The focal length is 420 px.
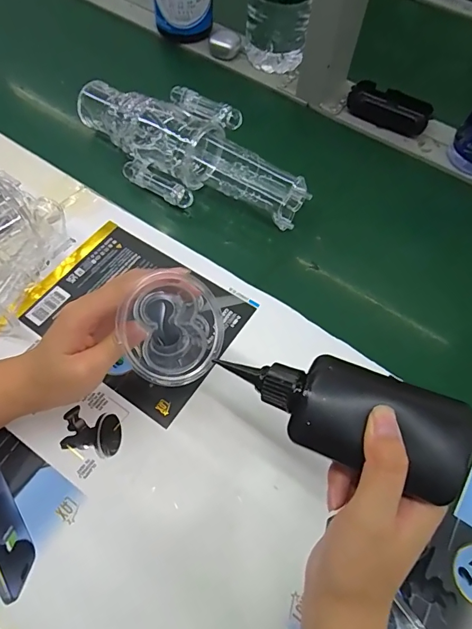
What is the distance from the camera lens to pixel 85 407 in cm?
36.6

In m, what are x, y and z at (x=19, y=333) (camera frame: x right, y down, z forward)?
(-0.203, 0.018, 0.391)

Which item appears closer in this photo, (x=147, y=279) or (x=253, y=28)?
(x=147, y=279)

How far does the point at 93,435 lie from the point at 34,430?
5.0 cm

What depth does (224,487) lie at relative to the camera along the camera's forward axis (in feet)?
1.109

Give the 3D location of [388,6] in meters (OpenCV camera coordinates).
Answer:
(0.288, -0.584, 0.791)

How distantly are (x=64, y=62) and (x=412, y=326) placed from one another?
0.810m

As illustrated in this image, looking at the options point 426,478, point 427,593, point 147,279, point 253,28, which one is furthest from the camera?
point 253,28

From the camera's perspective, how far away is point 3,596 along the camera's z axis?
0.299 metres

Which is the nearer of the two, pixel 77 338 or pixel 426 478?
pixel 426 478

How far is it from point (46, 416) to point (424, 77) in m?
0.721

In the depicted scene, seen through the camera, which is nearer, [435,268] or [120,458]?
[120,458]

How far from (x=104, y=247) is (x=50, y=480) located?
0.233 meters

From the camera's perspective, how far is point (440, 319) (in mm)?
646

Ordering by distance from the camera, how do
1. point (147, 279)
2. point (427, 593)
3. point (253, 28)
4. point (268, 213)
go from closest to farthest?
point (147, 279) → point (427, 593) → point (268, 213) → point (253, 28)

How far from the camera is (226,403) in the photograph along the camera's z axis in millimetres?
370

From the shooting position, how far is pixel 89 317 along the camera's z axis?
0.901 ft

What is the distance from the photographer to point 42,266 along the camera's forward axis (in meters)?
0.430

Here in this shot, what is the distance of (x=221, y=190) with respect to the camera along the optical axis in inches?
18.76

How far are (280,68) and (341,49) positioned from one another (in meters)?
0.117

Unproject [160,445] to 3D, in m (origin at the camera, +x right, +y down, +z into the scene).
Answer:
(-0.064, 0.111, 0.352)

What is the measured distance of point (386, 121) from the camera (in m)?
0.572

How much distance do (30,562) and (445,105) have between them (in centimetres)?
78.4
